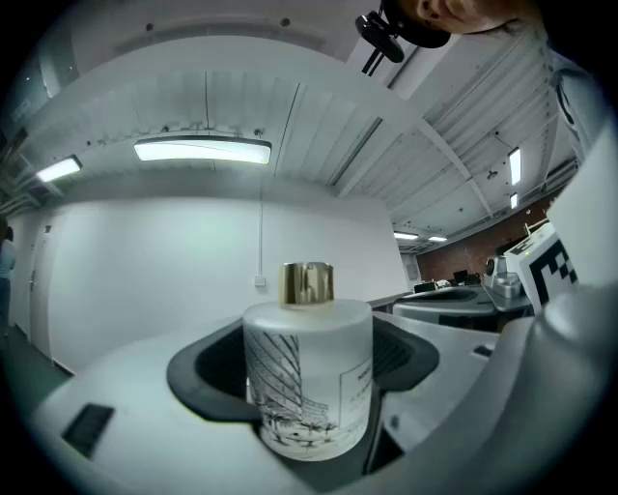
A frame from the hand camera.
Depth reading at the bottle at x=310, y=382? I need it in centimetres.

6.2 centimetres, roughly.

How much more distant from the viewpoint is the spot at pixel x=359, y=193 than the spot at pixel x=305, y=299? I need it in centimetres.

Just about 212.5 centimetres.

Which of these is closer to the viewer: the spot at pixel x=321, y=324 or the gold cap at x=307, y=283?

The nearer one is the spot at pixel x=321, y=324.

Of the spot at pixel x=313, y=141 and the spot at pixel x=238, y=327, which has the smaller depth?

The spot at pixel x=238, y=327 is closer.

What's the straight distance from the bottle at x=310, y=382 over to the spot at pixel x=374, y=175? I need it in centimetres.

Roughly 229.9 centimetres.

